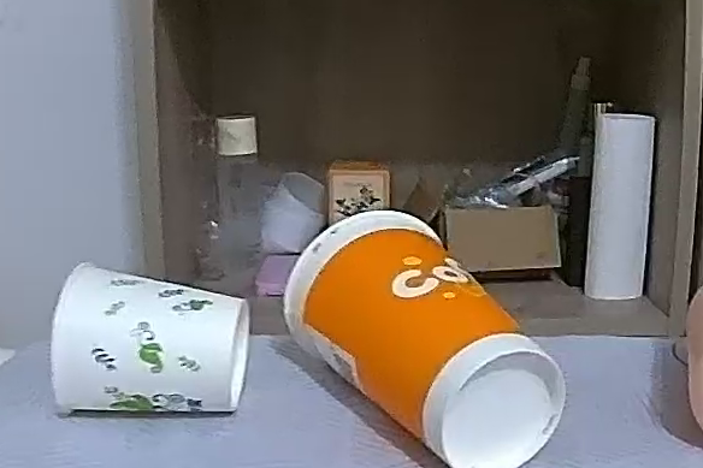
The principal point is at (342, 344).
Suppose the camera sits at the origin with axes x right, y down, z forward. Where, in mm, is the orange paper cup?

(32, 23, 374)

